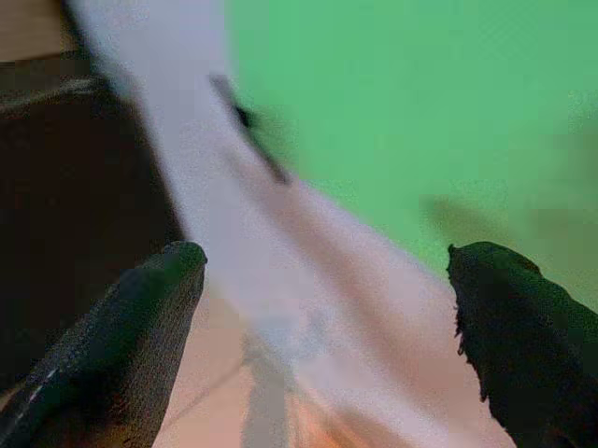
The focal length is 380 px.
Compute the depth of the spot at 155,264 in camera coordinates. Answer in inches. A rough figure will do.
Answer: 3 in
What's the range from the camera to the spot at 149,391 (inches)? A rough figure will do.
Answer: 3 in
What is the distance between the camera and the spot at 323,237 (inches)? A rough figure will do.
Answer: 14 in
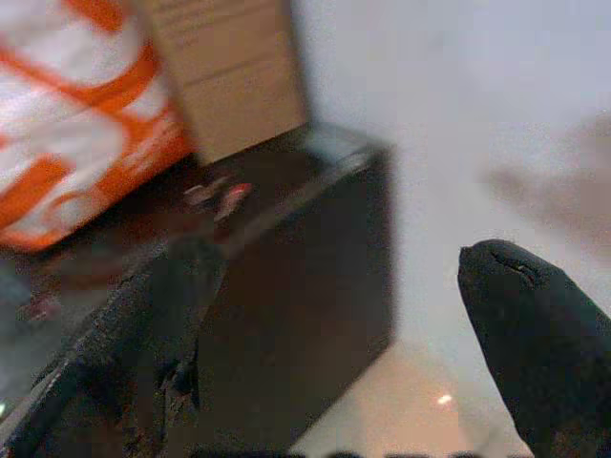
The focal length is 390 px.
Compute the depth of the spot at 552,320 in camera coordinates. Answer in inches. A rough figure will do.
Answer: 3 in
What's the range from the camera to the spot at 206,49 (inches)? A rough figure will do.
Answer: 21 in
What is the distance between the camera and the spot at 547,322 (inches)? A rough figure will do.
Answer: 3 in
